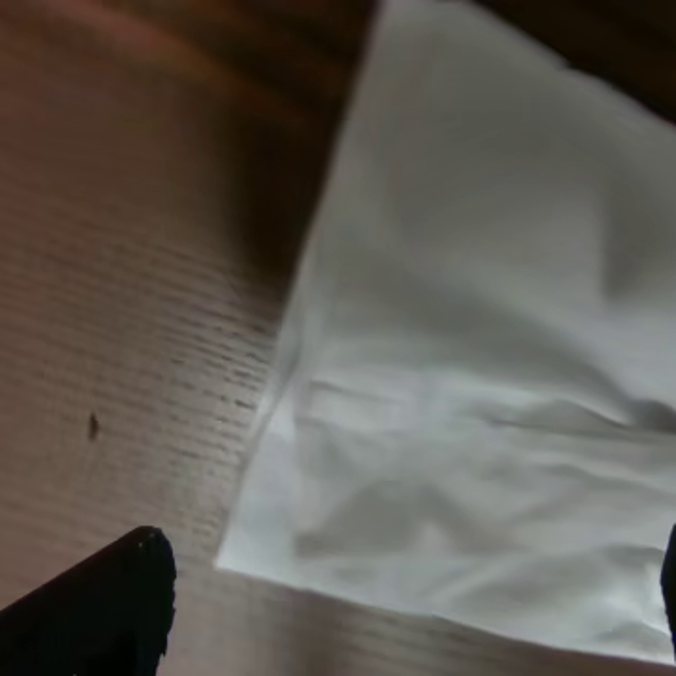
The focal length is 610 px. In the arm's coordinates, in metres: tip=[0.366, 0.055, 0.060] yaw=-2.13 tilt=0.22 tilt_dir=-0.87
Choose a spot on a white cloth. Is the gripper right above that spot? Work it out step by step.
White cloth: at (616, 346)
Spot straight below the gripper: (385, 400)
Gap right in the picture ~ 0.061 m
Gap up in the picture ~ 0.015 m
Picture right, in the arm's axes = (cos(yaw), sin(yaw)) = (cos(-2.13), sin(-2.13)) = (-0.531, -0.848)
Picture up, in the arm's axes = (-sin(yaw), cos(yaw)) = (0.848, -0.531)
Move = gap right * picture right + gap up * picture up = 0.061 * (-0.531, -0.848) + 0.015 * (0.848, -0.531) = (-0.020, -0.060) m
Goal = tip + move = (0.366, 0.055) + (-0.020, -0.060) = (0.346, -0.005) m
Distance to move = sqrt((-0.020)**2 + (-0.060)**2) = 0.063 m
Lined up (within 0.02 m)? 0.063 >= 0.02, so no
